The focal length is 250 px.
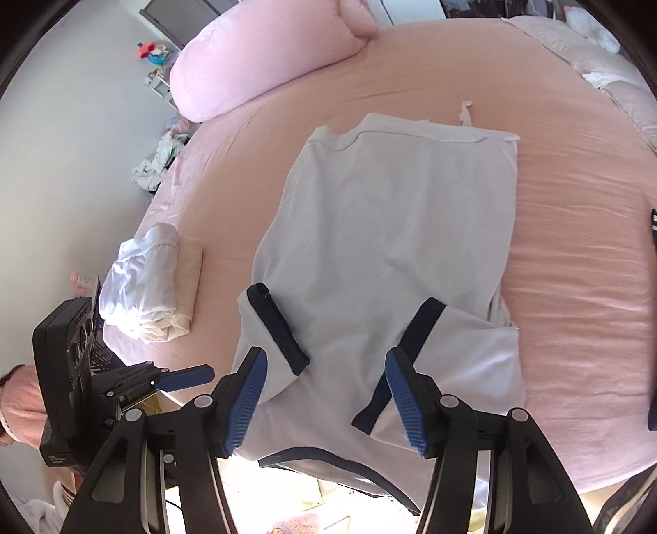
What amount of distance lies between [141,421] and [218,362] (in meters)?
0.286

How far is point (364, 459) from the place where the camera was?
0.564ft

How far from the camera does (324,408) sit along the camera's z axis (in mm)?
205

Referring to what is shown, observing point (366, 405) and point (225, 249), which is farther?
point (225, 249)

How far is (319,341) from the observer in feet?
0.732

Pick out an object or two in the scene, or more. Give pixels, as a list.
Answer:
- pink bed [575,230]

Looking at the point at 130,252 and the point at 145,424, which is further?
the point at 130,252

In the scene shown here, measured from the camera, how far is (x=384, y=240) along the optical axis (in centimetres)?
26.3

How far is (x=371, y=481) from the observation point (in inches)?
6.76

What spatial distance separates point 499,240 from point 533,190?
0.104m

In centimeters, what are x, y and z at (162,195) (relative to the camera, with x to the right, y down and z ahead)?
(-63.2, -34.4, 76.3)

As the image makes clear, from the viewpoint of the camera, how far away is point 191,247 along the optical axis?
397mm

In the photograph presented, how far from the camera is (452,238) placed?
22.4 cm

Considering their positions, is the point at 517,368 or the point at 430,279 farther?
the point at 430,279

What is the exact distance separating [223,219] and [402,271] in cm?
37.1

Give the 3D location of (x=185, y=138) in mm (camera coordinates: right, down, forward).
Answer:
(-1214, -1246, 1618)

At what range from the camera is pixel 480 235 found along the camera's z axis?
0.209 m

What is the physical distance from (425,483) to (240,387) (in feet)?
0.568
